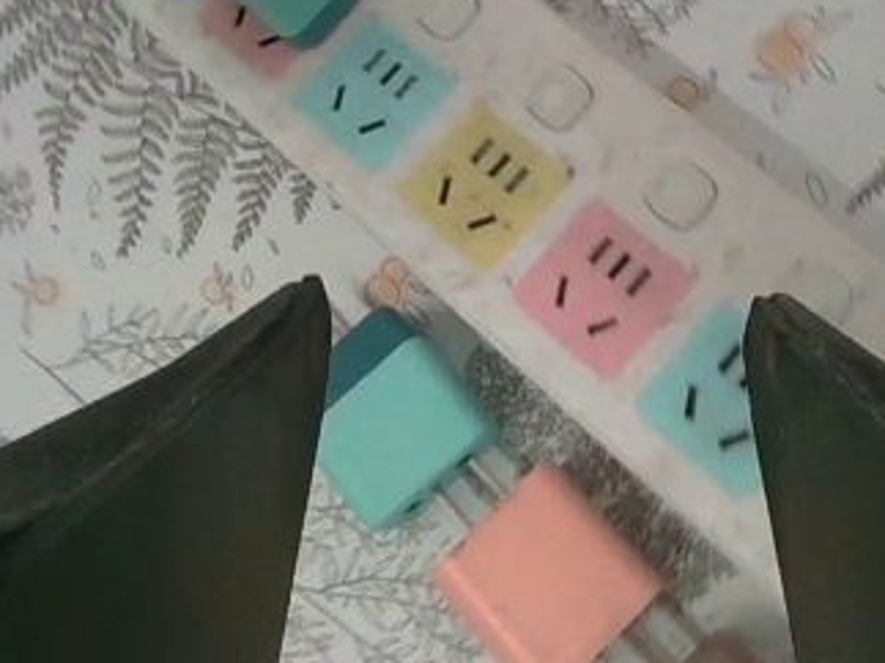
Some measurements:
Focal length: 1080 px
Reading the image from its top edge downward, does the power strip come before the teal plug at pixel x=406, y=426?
yes
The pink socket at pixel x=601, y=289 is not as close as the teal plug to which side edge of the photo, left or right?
left
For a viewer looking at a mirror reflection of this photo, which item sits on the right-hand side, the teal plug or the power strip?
the teal plug
